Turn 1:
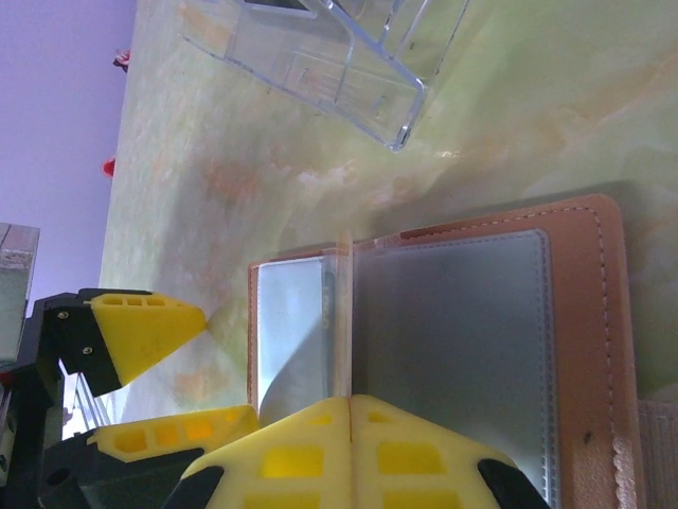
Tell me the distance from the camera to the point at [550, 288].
9.4 cm
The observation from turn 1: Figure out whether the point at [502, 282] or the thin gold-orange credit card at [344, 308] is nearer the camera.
The point at [502, 282]
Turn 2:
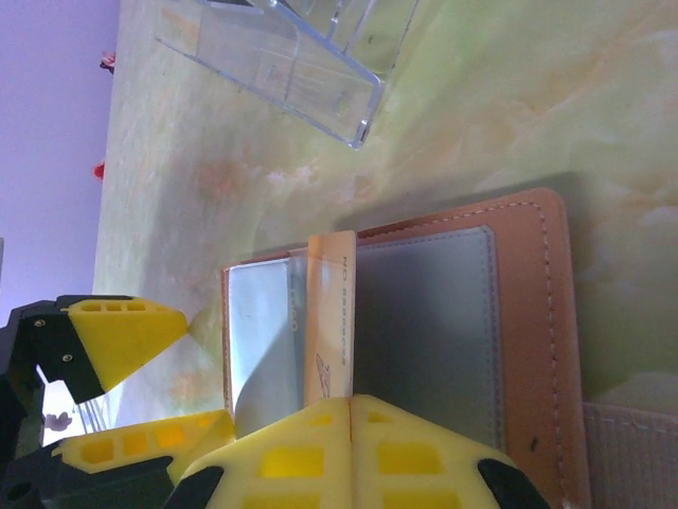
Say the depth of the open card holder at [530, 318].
8.4 cm
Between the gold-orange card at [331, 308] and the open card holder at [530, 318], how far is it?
4.9 cm
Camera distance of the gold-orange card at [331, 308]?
11.1 cm
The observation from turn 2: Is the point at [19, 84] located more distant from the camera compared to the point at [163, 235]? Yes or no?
Yes
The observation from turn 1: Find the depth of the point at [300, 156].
19.2 cm
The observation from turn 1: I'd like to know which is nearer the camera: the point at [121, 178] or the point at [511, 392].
The point at [511, 392]
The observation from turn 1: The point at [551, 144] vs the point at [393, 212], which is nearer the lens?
The point at [551, 144]
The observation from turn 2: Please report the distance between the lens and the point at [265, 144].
19.4 cm
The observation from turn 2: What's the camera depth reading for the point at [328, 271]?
11.5 cm
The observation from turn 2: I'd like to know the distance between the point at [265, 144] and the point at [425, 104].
9.8 cm
